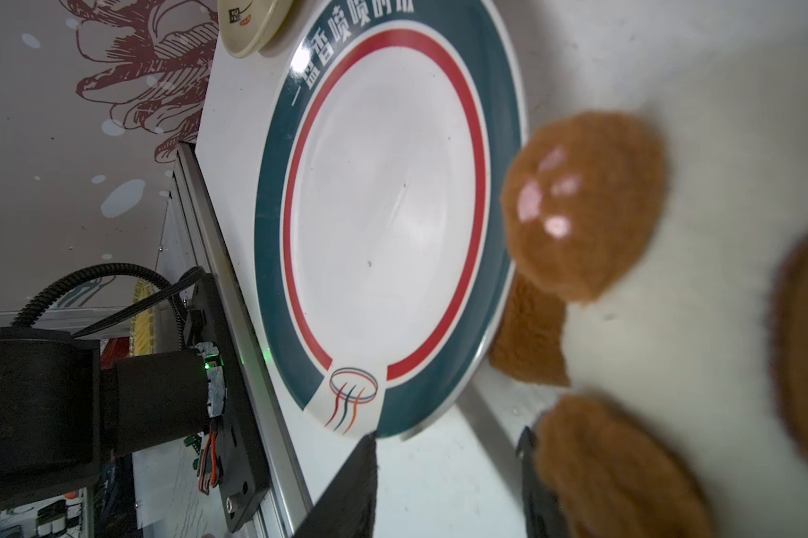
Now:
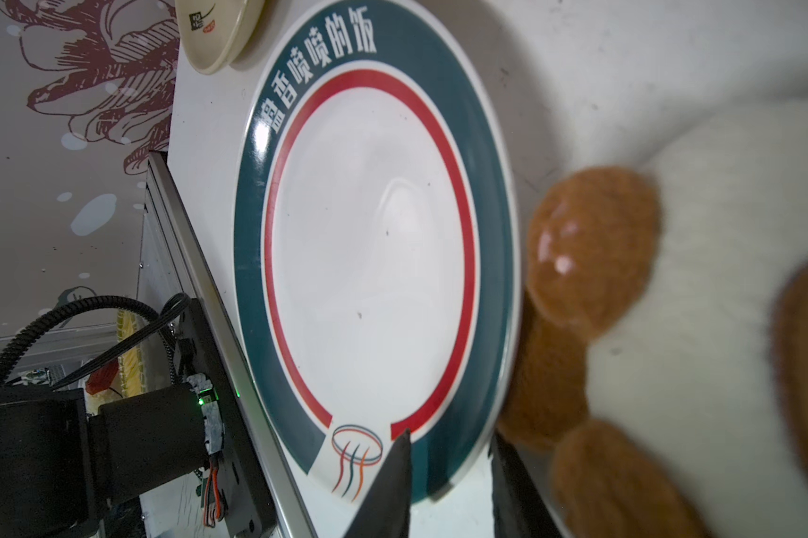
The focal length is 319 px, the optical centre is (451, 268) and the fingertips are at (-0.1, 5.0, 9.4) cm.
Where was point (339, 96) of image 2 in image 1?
[372, 56]
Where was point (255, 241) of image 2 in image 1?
[277, 191]
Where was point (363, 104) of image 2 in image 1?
[394, 63]
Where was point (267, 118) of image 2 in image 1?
[303, 74]
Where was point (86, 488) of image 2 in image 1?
[93, 432]
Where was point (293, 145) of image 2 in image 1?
[324, 102]
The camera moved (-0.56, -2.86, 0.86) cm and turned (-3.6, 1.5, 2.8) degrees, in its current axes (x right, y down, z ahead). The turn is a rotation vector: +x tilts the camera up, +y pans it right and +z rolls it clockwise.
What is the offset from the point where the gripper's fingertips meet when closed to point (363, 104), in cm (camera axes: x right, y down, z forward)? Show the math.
In image 1: (394, 63)
Lens distortion: small, but non-square pixels can throw off triangulation
Depth ≈ 11.8 cm
Right of the camera ≈ -3.3 cm
Down from the camera ≈ -5.7 cm
From the fingertips = (right, down, depth) − fingertips = (-3.3, -5.7, 11.8) − (-0.1, 5.0, 9.4) = (-3.2, -10.7, 2.4) cm
Between the fingers? no
